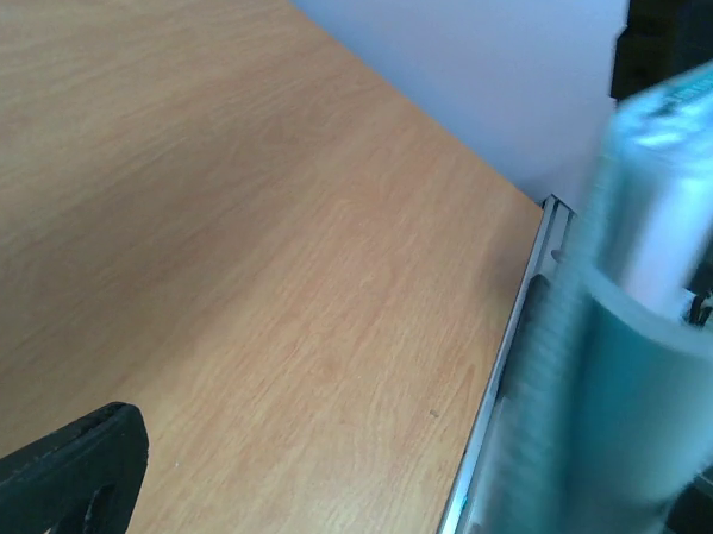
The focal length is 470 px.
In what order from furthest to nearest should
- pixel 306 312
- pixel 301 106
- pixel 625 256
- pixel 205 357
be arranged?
pixel 301 106 > pixel 306 312 > pixel 205 357 > pixel 625 256

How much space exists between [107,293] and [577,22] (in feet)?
2.06

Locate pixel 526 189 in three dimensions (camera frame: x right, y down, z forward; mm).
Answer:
(273, -124, 744)

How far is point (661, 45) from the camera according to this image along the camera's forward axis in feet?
0.48

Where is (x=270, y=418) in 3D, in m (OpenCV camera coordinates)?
(-0.065, 0.114, 0.352)

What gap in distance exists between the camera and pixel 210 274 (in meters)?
0.39

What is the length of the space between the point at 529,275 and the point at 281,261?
0.34m

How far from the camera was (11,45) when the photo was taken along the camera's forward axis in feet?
1.40

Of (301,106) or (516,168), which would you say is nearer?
(301,106)

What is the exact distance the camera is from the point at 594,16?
580 mm

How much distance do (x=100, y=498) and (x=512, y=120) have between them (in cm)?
72.1

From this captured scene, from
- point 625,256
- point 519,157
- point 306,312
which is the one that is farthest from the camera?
point 519,157

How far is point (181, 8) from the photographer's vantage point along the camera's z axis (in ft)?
1.88

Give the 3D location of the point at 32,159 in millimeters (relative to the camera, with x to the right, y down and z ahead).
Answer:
(-262, -87, 374)

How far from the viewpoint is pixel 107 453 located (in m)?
0.08

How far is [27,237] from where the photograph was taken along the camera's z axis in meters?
0.34

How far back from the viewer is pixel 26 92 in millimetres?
407

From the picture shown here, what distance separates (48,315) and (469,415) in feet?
1.17

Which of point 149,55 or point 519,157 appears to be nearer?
point 149,55

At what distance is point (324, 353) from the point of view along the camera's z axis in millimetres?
403

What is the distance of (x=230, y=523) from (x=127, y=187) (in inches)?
11.07

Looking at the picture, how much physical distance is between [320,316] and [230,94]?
0.29 meters

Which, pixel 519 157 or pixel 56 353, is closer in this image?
pixel 56 353
